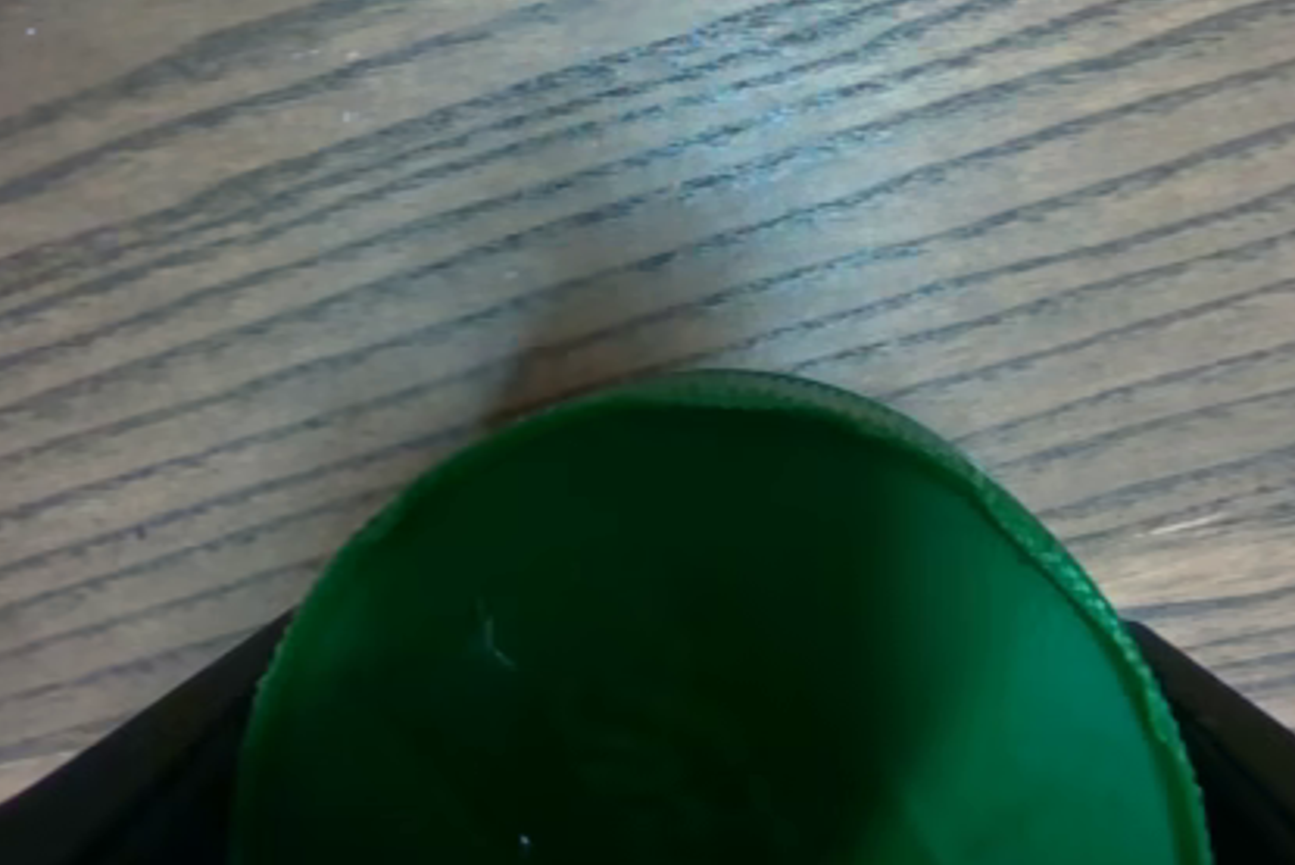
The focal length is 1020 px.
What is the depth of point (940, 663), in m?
0.070
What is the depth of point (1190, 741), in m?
0.073
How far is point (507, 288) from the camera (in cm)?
15.2
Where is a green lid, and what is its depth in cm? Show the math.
Location: (700, 638)
Edge pixels: (294, 621), (1115, 621)
Size in the image = 1115 − 294 = 821 px
Physical size ≈ 5.8 cm
Distance from the camera = focal length × physical size / size in the image = 1020 × 5.8 / 821 = 7.2 cm
